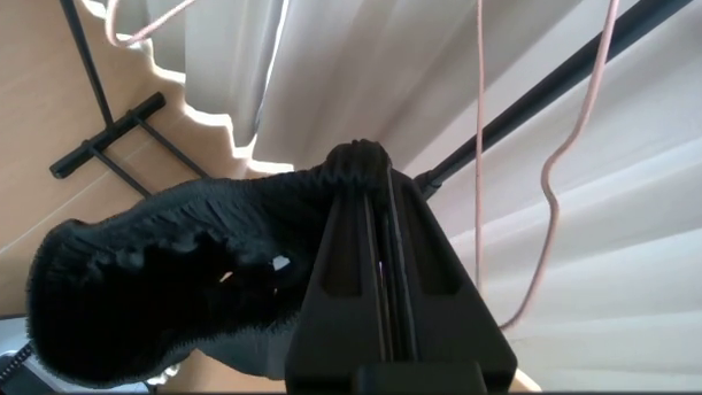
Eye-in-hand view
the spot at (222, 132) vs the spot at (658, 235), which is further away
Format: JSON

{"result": "spot at (222, 132)"}

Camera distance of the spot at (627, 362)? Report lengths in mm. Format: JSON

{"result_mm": 938}

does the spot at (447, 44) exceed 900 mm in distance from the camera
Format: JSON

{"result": false}

